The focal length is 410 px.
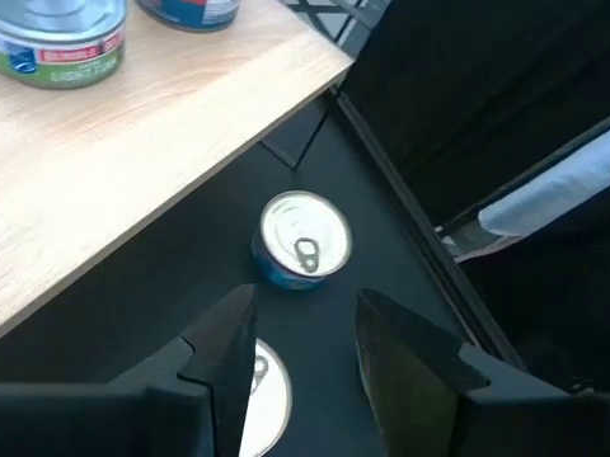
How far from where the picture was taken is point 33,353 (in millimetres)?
275

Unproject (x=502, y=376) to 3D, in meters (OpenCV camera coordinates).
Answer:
(0.030, 0.022, 0.064)

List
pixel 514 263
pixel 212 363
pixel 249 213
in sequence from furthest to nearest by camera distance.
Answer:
pixel 514 263 → pixel 249 213 → pixel 212 363

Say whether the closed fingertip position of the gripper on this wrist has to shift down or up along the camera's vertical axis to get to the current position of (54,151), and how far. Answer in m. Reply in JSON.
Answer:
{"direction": "up", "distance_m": 0.059}

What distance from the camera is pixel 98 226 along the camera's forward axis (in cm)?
19.0

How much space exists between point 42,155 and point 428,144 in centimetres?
135.3

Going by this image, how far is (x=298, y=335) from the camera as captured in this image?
0.361 metres

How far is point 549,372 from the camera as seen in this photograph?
144.4 cm

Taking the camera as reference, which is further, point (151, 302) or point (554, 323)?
point (554, 323)

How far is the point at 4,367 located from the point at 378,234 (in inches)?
14.08

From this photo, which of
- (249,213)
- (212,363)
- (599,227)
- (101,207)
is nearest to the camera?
(212,363)

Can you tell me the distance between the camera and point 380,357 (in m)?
0.089

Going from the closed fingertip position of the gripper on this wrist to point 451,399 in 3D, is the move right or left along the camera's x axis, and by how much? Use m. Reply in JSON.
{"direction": "right", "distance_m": 0.021}

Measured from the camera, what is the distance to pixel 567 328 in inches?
50.45

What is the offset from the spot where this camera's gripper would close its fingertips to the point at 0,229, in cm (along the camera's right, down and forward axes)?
(-13.7, -1.9, 6.2)

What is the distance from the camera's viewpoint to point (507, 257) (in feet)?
4.026

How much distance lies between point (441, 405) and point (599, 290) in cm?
132.4

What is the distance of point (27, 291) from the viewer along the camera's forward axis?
164 mm

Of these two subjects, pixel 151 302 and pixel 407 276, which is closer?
pixel 151 302

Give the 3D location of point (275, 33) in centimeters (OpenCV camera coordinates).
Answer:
(-2.4, -15.3, 32.3)

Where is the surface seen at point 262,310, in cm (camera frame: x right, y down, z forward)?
(-3.8, 7.2, 36.0)

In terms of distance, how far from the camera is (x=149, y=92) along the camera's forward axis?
0.244 metres

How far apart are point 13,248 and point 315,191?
32.3 cm

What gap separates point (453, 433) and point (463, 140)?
1.370m

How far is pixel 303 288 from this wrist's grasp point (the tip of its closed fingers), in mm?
269

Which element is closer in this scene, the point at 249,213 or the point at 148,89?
the point at 148,89

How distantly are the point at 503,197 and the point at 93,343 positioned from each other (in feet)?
3.965
